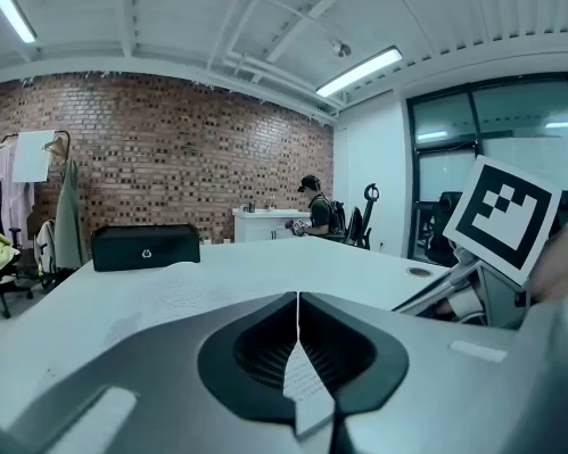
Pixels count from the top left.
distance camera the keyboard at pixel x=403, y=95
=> not found
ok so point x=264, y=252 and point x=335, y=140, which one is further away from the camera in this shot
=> point x=335, y=140
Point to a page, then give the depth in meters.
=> x=191, y=290, 0.26 meters
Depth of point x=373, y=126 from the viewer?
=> 2.15 meters
